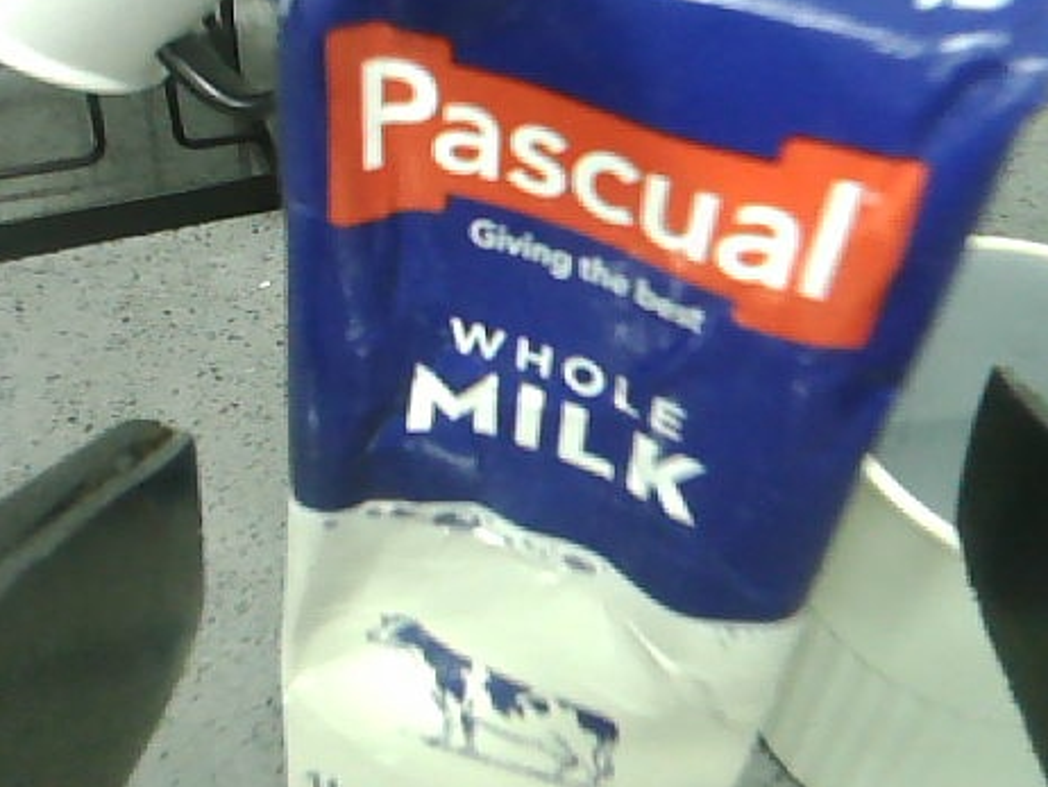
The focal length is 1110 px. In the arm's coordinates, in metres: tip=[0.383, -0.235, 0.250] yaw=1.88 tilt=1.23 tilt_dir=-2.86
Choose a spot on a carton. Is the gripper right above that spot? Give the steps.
Carton: pixel (627, 305)
Going straight down, the gripper lands at: (526, 778)
Offset right in the image ≈ 0.001 m
Offset up in the image ≈ 0.008 m
Image right, in the arm's axes = (cos(yaw), sin(yaw)) = (cos(1.88), sin(1.88)) = (-0.304, 0.953)
Image up, in the arm's axes = (-sin(yaw), cos(yaw)) = (-0.953, -0.304)
Move = offset right × image right + offset up × image up = 0.001 × (-0.304, 0.953) + 0.008 × (-0.953, -0.304) = (-0.008, -0.001) m
Goal = tip + move = (0.383, -0.235) + (-0.008, -0.001) = (0.375, -0.236) m
Distance to move = √((-0.008)² + (-0.001)²) = 0.008 m
Lined up (within 0.02 m)? 0.008 < 0.02, so yes
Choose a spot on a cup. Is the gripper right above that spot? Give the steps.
Cup: pixel (901, 670)
Going straight down, the gripper lands at: (526, 778)
Offset right in the image ≈ 0.065 m
Offset up in the image ≈ 0.032 m
Image right, in the arm's axes = (cos(yaw), sin(yaw)) = (cos(1.88), sin(1.88)) = (-0.304, 0.953)
Image up, in the arm's axes = (-sin(yaw), cos(yaw)) = (-0.953, -0.304)
Move = offset right × image right + offset up × image up = 0.065 × (-0.304, 0.953) + 0.032 × (-0.953, -0.304) = (-0.050, 0.052) m
Goal = tip + move = (0.383, -0.235) + (-0.050, 0.052) = (0.333, -0.183) m
Distance to move = √((-0.050)² + 0.052²) = 0.072 m
Lined up (within 0.02 m)? 0.072 ≥ 0.02, so no
